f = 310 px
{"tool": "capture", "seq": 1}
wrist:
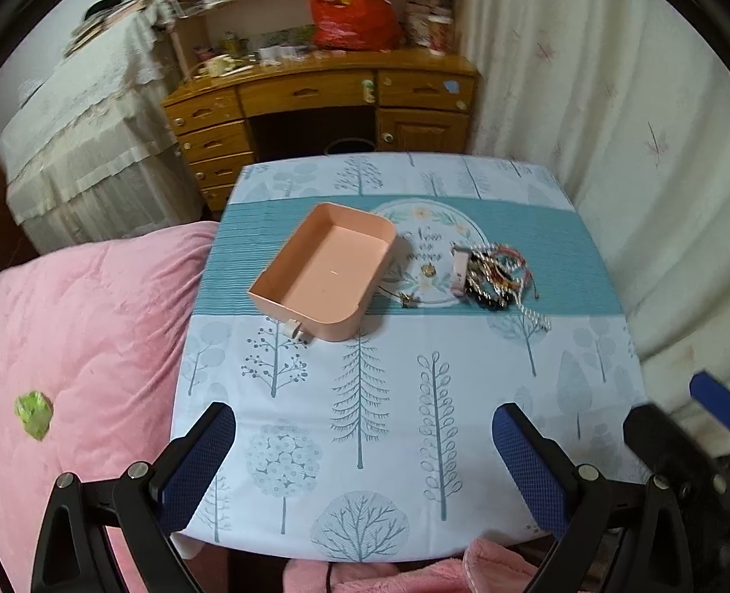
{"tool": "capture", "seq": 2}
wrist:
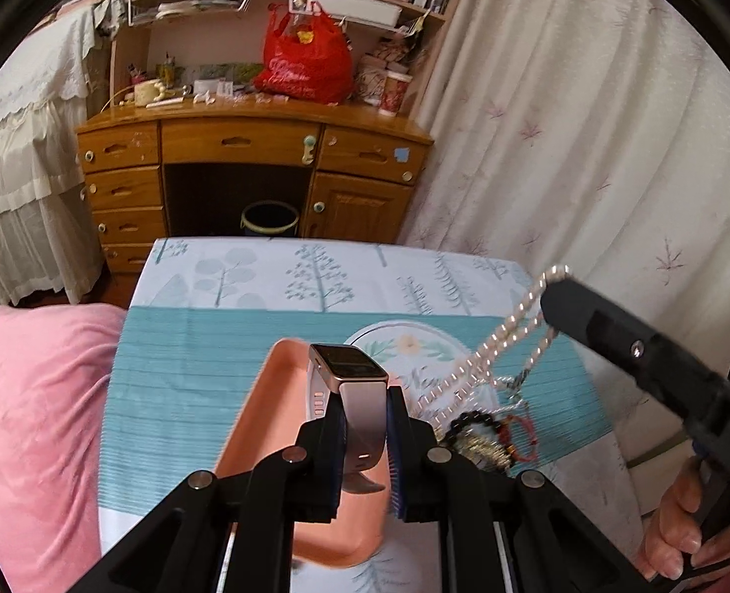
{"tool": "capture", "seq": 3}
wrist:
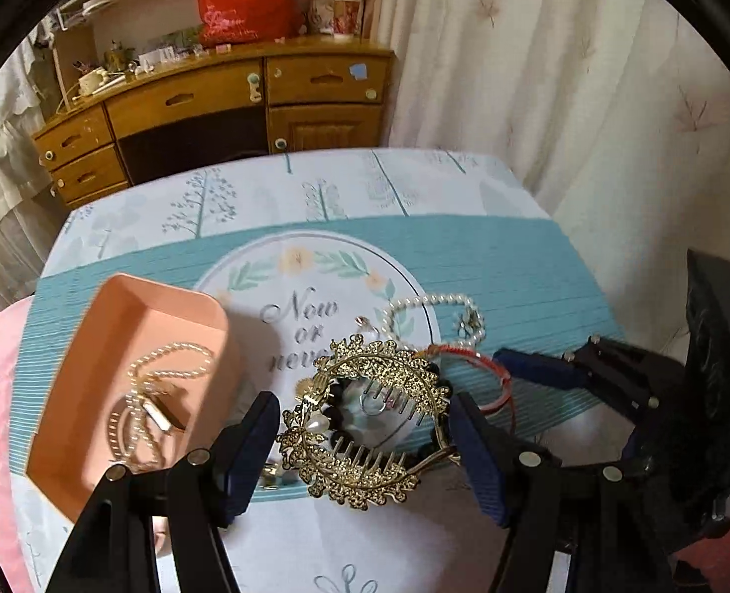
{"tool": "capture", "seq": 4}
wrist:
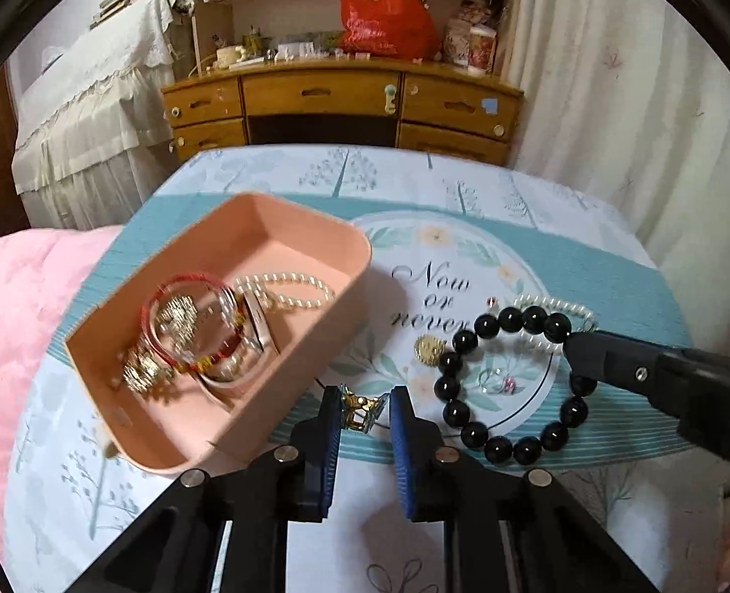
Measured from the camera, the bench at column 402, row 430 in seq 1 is 300 mm away.
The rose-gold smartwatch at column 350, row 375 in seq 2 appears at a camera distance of 114 mm.
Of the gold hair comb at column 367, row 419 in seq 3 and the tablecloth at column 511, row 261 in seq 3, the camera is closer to the gold hair comb.
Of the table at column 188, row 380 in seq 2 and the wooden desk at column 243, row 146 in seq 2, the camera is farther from the wooden desk.
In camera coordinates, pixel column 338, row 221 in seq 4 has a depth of 187 mm.
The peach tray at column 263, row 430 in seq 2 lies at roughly 240 mm from the camera.
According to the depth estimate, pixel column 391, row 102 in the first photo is 914 mm from the camera.
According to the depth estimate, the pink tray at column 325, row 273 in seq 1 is 410 mm from the camera.
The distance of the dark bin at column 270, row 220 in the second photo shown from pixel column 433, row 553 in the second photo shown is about 1237 mm.
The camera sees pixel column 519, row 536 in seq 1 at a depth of 223 mm.
